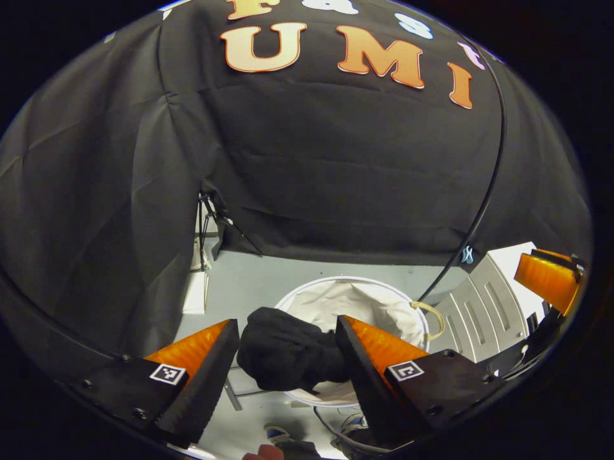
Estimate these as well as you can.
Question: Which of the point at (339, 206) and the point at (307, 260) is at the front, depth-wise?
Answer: the point at (339, 206)

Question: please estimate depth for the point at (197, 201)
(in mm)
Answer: 761 mm

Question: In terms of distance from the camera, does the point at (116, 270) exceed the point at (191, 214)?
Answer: no

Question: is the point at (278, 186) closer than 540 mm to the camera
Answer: no

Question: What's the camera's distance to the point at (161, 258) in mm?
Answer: 628 mm

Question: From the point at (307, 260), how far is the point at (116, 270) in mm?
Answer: 884 mm

